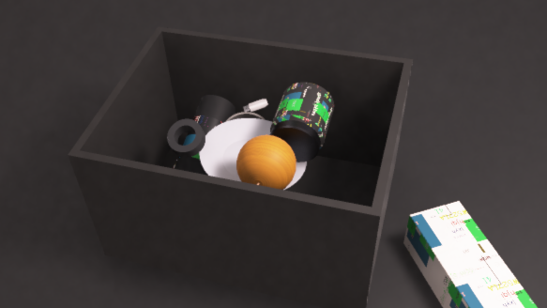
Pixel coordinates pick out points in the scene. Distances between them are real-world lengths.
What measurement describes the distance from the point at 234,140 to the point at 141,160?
16.5 cm

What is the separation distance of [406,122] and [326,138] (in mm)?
180

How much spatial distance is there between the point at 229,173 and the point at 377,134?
26.8 centimetres

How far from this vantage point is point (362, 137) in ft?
3.332

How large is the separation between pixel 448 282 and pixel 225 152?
357 millimetres

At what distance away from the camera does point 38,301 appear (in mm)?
877

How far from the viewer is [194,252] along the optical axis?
0.857 meters

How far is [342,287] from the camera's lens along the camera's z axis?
0.816 m

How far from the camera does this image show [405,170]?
1.048 meters

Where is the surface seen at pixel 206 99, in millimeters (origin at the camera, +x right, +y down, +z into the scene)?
(-107, -88, 982)

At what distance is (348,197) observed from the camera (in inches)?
39.52

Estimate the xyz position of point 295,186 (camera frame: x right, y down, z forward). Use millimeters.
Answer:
(36, 54, 1024)

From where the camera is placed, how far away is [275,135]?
0.861m

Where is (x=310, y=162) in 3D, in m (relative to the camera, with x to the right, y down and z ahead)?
(0.062, 0.015, 1.061)

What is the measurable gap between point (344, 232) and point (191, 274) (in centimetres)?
27.9

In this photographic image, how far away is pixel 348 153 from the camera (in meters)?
1.049

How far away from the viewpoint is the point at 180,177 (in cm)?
74.7
